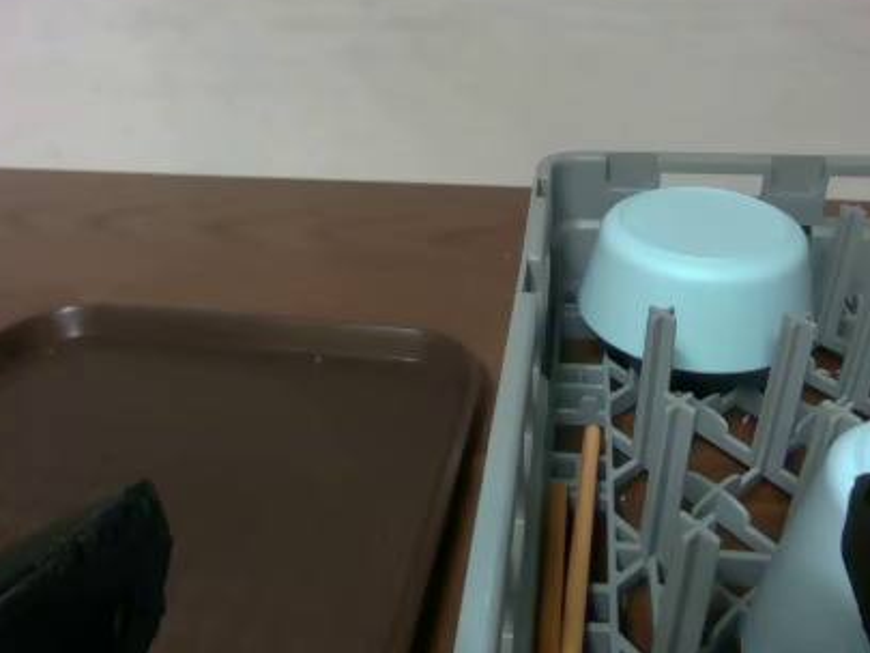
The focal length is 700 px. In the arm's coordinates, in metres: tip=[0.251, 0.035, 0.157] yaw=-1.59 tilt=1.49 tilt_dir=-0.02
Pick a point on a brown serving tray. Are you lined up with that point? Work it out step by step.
Brown serving tray: at (288, 422)
Going straight down, the gripper lands: below the image
Gap right in the image ≈ -0.114 m
Gap up in the image ≈ 0.217 m
Image right, in the arm's axes = (cos(yaw), sin(yaw)) = (cos(-1.59), sin(-1.59)) = (-0.019, -1.000)
Image up, in the arm's axes = (-sin(yaw), cos(yaw)) = (1.000, -0.019)
Move = gap right × image right + gap up × image up = -0.114 × (-0.019, -1.000) + 0.217 × (1.000, -0.019) = (0.219, 0.110) m
Target = tip + move = (0.251, 0.035) + (0.219, 0.110) = (0.470, 0.145) m
Distance to move = √(0.219² + 0.110²) = 0.245 m
Lined up (within 0.02 m)? 0.245 ≥ 0.02, so no
